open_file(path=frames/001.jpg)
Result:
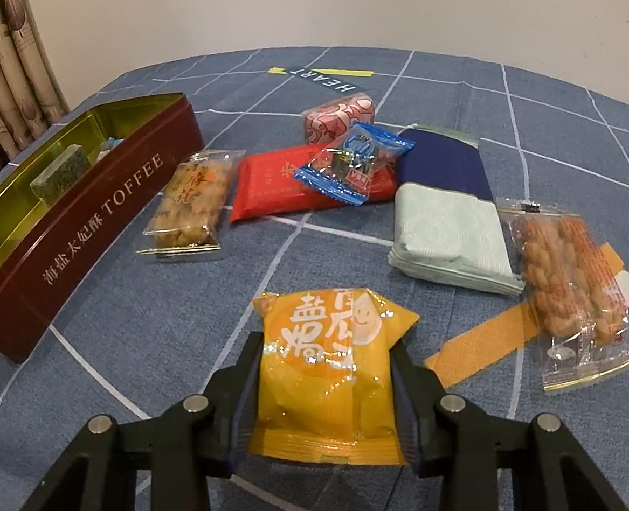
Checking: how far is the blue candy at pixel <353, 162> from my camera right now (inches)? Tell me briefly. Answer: 6.5 inches.
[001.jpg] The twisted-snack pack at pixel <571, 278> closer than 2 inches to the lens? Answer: No
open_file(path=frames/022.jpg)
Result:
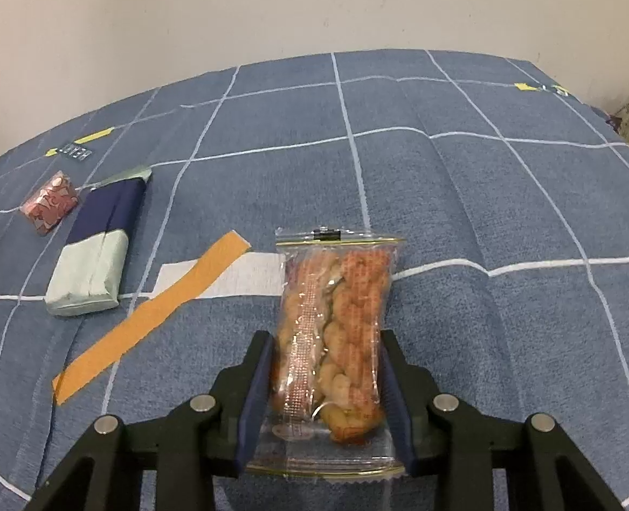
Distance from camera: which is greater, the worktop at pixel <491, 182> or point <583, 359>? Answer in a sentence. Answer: The worktop at pixel <491, 182>, it's more distant.
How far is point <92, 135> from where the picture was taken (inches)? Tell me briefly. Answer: About 13.5 inches from the camera.
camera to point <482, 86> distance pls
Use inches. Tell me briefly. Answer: About 11.2 inches.
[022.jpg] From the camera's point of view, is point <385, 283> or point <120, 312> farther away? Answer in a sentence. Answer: Point <120, 312> is further.
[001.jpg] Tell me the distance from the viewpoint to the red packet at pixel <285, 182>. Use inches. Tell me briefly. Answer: Close to 7.3 inches.
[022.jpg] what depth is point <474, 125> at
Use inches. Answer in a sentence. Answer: I'd estimate 9.0 inches.
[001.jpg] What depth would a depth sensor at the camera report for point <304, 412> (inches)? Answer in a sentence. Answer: The camera is 3.6 inches from point <304, 412>.
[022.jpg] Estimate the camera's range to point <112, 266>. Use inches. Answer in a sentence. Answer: I'd estimate 6.3 inches.
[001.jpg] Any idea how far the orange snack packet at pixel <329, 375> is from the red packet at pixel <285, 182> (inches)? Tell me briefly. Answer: ~4.8 inches
